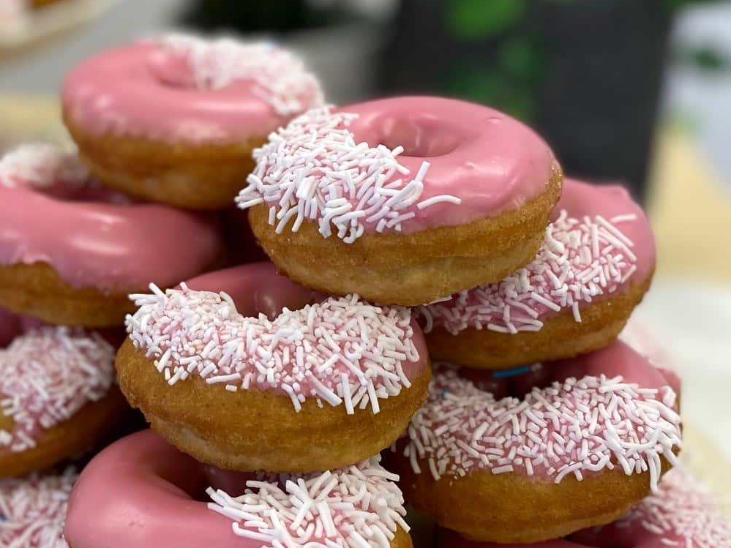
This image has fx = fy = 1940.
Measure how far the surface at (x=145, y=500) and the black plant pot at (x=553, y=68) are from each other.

40.7 cm.

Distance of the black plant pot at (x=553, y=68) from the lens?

81.8 cm.

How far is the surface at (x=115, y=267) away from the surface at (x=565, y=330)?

11.6 cm.

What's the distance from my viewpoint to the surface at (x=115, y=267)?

50.3 cm.

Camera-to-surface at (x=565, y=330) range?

48.8 cm.

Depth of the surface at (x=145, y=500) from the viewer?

46.7 cm.

